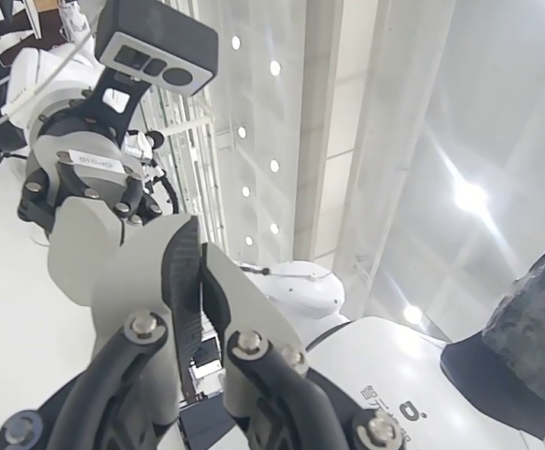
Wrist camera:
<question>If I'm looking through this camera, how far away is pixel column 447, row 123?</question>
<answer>489 cm</answer>
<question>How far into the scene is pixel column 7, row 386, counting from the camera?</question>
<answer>176 cm</answer>
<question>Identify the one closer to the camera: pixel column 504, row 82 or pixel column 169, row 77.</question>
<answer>pixel column 169, row 77</answer>
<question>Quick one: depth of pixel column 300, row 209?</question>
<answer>676 cm</answer>
